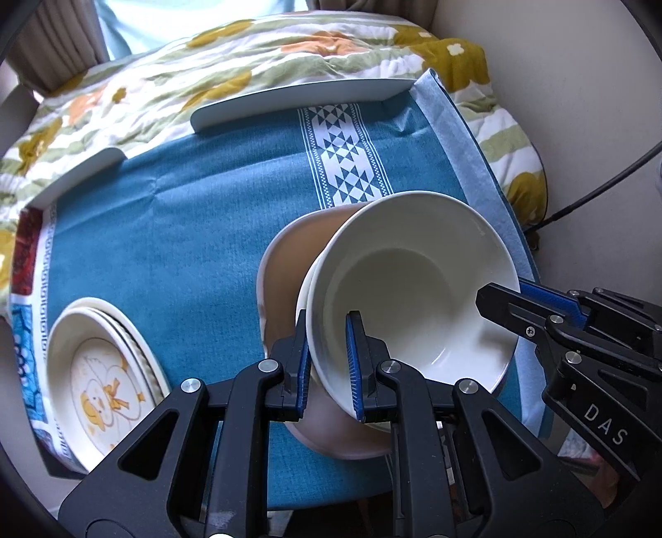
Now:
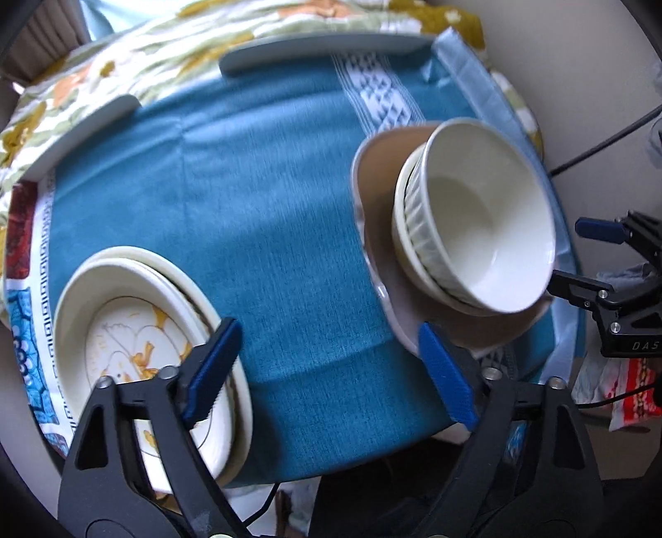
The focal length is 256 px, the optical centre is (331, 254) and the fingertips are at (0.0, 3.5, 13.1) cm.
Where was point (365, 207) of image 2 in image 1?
[267, 305]
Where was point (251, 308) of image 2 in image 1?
[196, 366]
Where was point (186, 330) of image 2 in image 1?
[136, 379]
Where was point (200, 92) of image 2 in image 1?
[173, 151]
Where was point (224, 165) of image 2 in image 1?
[184, 231]
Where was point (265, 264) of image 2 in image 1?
[209, 330]
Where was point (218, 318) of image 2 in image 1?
[161, 374]
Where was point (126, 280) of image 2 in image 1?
[99, 328]
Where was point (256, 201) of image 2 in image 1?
[206, 271]
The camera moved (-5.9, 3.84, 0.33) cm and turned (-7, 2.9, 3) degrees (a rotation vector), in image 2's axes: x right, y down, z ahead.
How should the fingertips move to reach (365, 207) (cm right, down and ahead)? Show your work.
Match in image 1: (267, 305)
Lens distortion: small
With the camera's turn undone = (267, 305) rotated by (7, -2.9, -3) degrees = (256, 277)
Shift in x = 256 − 365 = -109 px
Pixels from centre = 256 − 331 = -75 px
Depth = (focal length × move right − pixels from centre × move ahead) / shift = (256 × (-5.9) − (-75) × 0.33) / (-109) = (-1510.4 − (-24.75)) / (-109) = -1485.65 / (-109) = 13.6 cm
Right of the camera = (x − centre x) × depth / focal length = (365 − 331) × 13.6 / 256 = 1.8 cm
Down from the camera = (y − centre y) × depth / focal length = (207 − 254) × 13.6 / 256 = -2.5 cm
From the fingertips = (right, down, depth) − fingertips = (1.8, -2.5, 13.6) − (0.0, 3.5, 13.1) = (1.8, -6.0, 0.5) cm
Would the fingertips close on that exact spot? no
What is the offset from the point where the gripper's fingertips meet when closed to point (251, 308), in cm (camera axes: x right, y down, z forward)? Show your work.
Match in image 1: (196, 366)
Lens distortion: too large to triangulate
Depth by eye ≈ 17.7 cm
Right of the camera ≈ -5.8 cm
Down from the camera ≈ 4.0 cm
From the fingertips = (right, down, depth) − fingertips = (-5.8, 4.0, 17.7) − (0.0, 3.5, 13.1) = (-5.8, 0.5, 4.6) cm
Would the fingertips close on that exact spot? no
